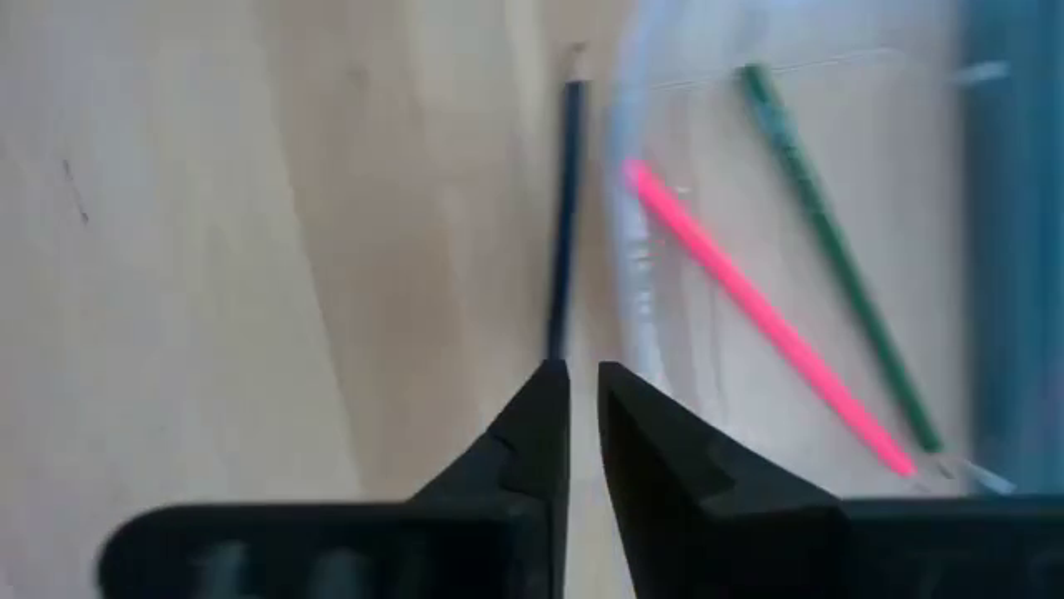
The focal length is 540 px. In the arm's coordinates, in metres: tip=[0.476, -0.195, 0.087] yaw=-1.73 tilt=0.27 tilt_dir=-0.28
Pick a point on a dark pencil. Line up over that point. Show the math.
Dark pencil: at (566, 217)
Where the gripper would land: (551, 327)
Offset right in the picture ≈ 0.005 m
Offset up in the picture ≈ 0.039 m
Picture right, in the arm's axes = (cos(yaw), sin(yaw)) = (cos(-1.73), sin(-1.73)) = (-0.159, -0.987)
Picture up, in the arm's axes = (-sin(yaw), cos(yaw)) = (0.987, -0.159)
Move = offset right × picture right + offset up × picture up = 0.005 × (-0.159, -0.987) + 0.039 × (0.987, -0.159) = (0.038, -0.011) m
Goal = tip + move = (0.476, -0.195) + (0.038, -0.011) = (0.514, -0.206) m
Length of the move = √(0.038² + (-0.011)²) = 0.040 m
Lined up to begin with (within 0.02 m)? 0.040 ≥ 0.02, so no
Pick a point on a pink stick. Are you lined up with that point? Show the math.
Pink stick: at (760, 313)
Where the gripper would land: (551, 327)
Offset right in the picture ≈ 0.077 m
Offset up in the picture ≈ 0.004 m
Picture right, in the arm's axes = (cos(yaw), sin(yaw)) = (cos(-1.73), sin(-1.73)) = (-0.159, -0.987)
Picture up, in the arm's axes = (-sin(yaw), cos(yaw)) = (0.987, -0.159)
Move = offset right × picture right + offset up × picture up = 0.077 × (-0.159, -0.987) + 0.004 × (0.987, -0.159) = (-0.008, -0.077) m
Goal = tip + move = (0.476, -0.195) + (-0.008, -0.077) = (0.468, -0.272) m
Length of the move = √((-0.008)² + (-0.077)²) = 0.077 m
Lined up (within 0.02 m)? 0.077 ≥ 0.02, so no
